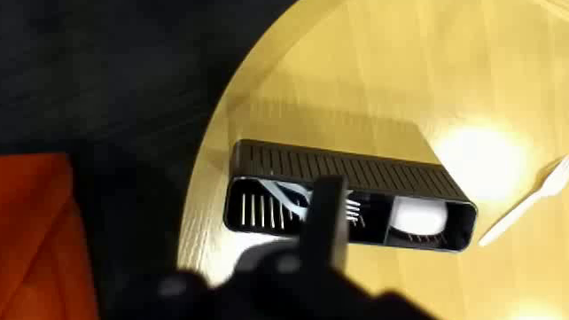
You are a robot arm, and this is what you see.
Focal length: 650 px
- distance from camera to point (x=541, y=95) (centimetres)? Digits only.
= 73.5
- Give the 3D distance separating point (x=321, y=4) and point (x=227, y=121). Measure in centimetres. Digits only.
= 16.8
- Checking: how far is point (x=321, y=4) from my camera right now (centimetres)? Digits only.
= 69.1
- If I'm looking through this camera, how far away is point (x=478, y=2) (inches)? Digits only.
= 27.2
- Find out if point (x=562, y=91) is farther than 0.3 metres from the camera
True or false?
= true
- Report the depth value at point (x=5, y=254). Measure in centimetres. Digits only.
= 88.1
